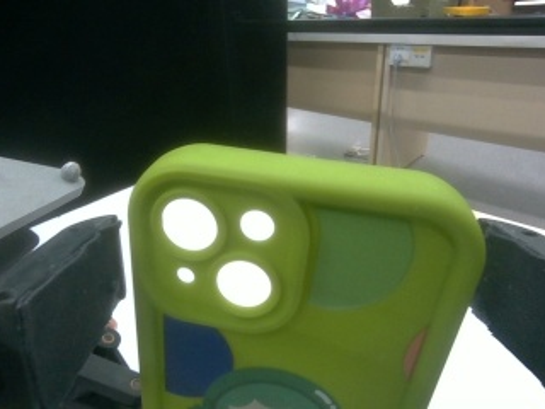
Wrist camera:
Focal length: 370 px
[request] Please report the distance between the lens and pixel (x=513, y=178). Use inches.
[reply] 73.9 in
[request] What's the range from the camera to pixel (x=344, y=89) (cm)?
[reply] 175.9 cm
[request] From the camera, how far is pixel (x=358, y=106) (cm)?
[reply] 176.0 cm
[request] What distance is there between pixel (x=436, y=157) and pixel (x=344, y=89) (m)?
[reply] 0.761 m
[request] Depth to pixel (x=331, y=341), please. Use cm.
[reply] 8.7 cm
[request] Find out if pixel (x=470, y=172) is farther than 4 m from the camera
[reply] Nope
